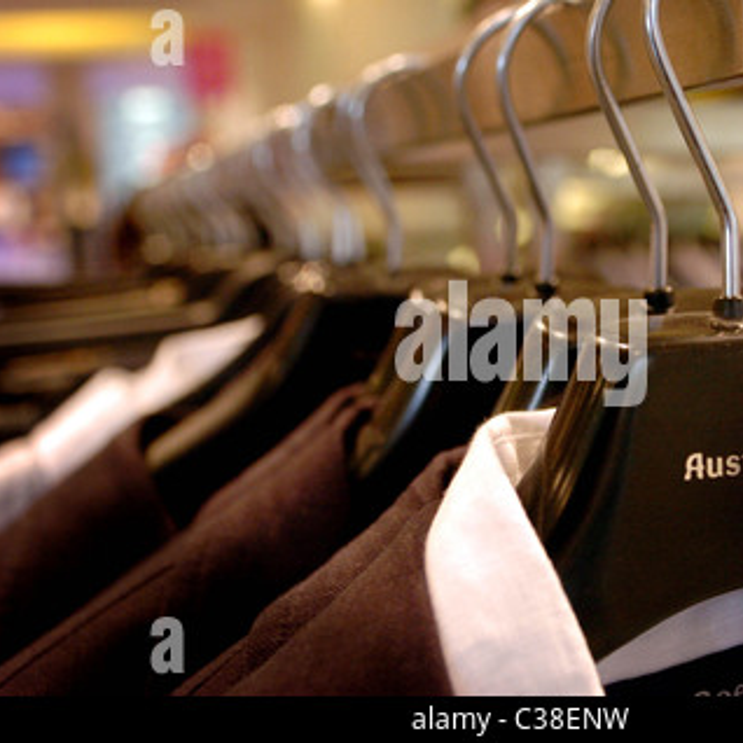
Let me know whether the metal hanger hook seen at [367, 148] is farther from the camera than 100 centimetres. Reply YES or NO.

NO

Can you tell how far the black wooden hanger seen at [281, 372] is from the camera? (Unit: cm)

64.9 centimetres

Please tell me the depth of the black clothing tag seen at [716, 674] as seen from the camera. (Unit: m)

0.480 metres

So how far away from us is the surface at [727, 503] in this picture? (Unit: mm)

441 millimetres

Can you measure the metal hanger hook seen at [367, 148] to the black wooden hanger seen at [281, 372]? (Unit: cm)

14.5 centimetres

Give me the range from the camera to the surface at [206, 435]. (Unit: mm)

632 millimetres

